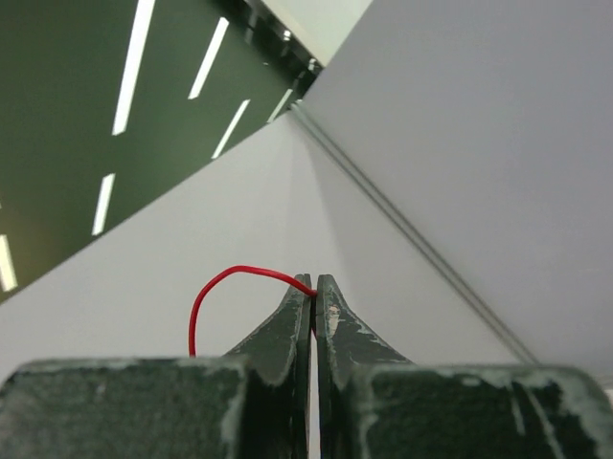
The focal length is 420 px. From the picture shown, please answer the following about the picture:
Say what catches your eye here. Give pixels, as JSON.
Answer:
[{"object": "red wire", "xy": [239, 268]}]

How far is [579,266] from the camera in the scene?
822 millimetres

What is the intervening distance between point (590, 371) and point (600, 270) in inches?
12.18

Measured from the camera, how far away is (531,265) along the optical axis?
0.886m

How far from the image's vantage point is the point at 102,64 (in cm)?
193.9

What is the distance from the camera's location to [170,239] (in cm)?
75.6

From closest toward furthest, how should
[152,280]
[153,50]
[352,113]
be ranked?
[152,280], [352,113], [153,50]

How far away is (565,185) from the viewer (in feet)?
2.456

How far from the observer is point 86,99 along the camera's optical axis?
201.2 cm

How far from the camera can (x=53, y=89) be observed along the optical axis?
1.809 meters

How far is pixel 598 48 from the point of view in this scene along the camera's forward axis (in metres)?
0.609

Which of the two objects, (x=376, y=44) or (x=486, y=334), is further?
(x=486, y=334)

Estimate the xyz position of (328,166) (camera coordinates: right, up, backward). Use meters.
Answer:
(0.053, 0.152, -1.002)

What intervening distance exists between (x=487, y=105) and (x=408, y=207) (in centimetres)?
31.0

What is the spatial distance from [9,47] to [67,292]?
136.6cm

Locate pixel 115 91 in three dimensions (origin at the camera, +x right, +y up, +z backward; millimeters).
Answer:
(-972, 705, -2129)

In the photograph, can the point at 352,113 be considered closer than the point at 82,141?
Yes

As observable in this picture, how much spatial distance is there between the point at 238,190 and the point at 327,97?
1.007 ft
